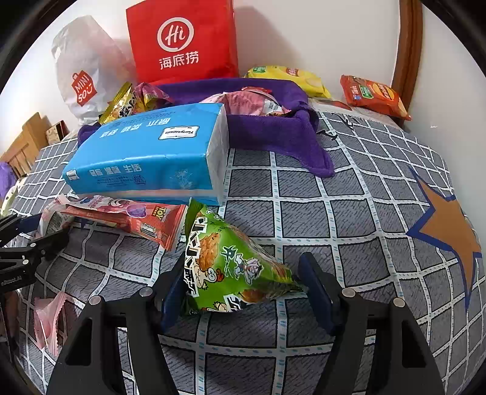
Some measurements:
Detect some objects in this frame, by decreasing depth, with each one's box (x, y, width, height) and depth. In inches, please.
1. yellow snack bag: [245, 66, 87, 33], 12.2 in
2. orange snack bag: [340, 75, 72, 46], 11.9 in
3. purple towel: [159, 78, 175, 100], 6.7 in
4. blue tissue pack: [63, 103, 166, 102], 4.1 in

